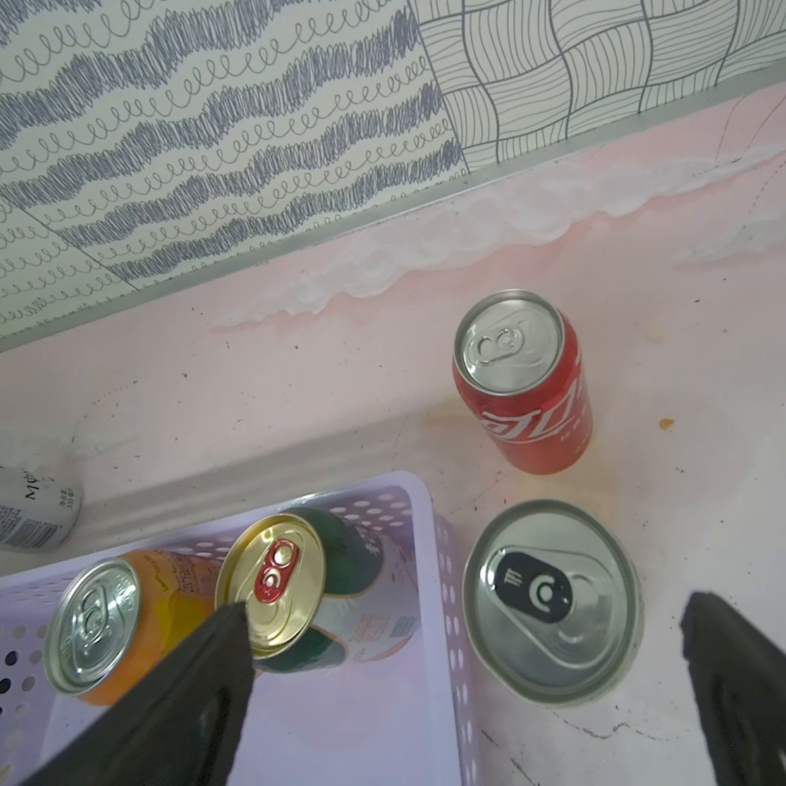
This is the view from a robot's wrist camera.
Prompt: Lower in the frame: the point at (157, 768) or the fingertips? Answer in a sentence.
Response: In the frame, the point at (157, 768) appears lower than the fingertips.

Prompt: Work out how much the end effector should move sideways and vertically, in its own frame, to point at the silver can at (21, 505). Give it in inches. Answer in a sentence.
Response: Shift 13.8 in left and 7.0 in down.

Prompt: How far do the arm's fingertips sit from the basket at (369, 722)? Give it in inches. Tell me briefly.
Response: Around 9.4 in to the basket.

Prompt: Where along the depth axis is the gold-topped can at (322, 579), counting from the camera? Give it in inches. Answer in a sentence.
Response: I'd estimate 8.0 in.

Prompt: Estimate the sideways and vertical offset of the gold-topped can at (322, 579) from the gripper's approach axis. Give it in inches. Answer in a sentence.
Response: You'd move 2.4 in left and 3.3 in down.

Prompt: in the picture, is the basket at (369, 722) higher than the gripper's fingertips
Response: No.

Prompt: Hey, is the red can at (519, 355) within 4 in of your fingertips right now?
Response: No

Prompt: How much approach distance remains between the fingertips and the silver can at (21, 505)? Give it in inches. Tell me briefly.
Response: Estimated 8.5 in.

